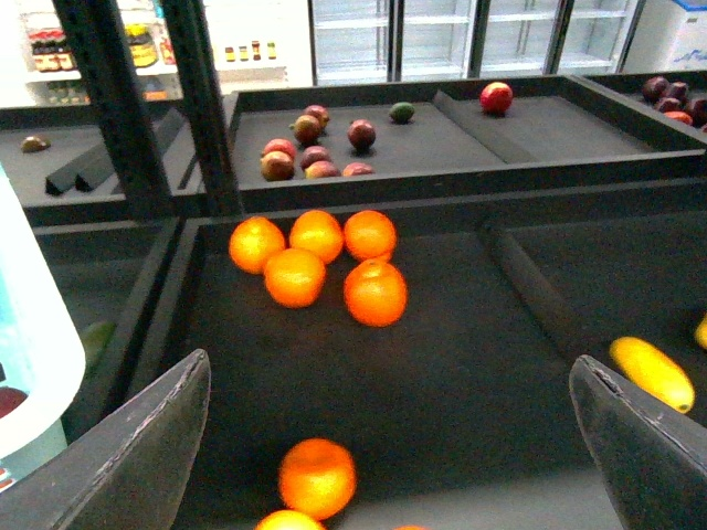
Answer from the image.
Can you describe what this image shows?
A gripper's jaws reach over dark, store-like display bins holding scattered orange and reddish fruits, with jars and shelves in the background.
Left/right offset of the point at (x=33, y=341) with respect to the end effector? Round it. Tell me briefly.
Close to 18 centimeters left.
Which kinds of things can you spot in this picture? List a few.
Round fruits, a yellow object, dark display bins, jars, shelves, gripper jaws
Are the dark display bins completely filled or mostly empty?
The dark bins are mostly empty, with only a few items in them.
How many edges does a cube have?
A cube has twelve edges.
